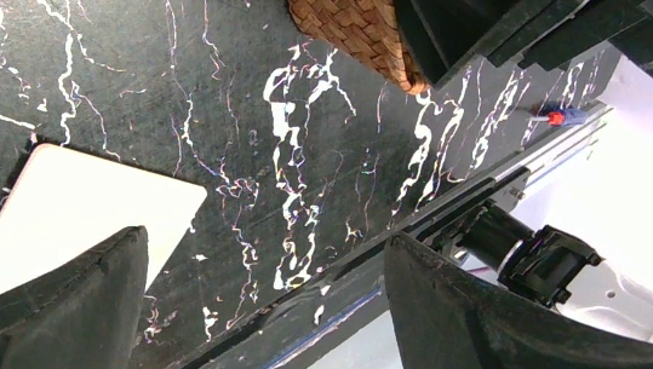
Q: What's the distance to pixel <129, 167> from the camera position in centimetres?
A: 25.3
Q: please estimate depth for pixel <482, 211>
Report lengths in centimetres.
A: 61.3
Q: Nearer to camera: pixel <619, 168>, or pixel <170, 177>?
A: pixel <170, 177>
Q: What depth does the camera see pixel <533, 93> at in centimetres?
A: 55.7
Q: Determine whether pixel <50, 1> or pixel <19, 179> is closer to the camera.
A: pixel <50, 1>
